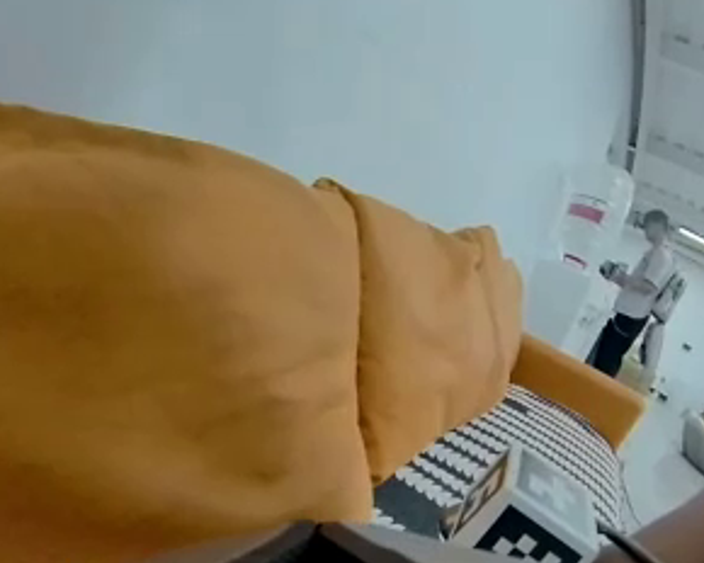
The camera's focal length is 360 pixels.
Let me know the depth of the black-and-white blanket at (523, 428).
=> 0.733 meters
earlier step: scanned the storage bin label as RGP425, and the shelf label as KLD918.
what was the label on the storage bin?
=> the storage bin's label was RGP425.
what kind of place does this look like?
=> it looks like an indoor room with a sofa against a pale wall.
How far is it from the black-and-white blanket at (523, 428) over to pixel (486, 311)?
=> 0.320 meters
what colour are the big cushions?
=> orange-yellow, like mustard
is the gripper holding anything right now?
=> i can't see it clearly holding anything, as only a bit of it shows at the bottom edge.
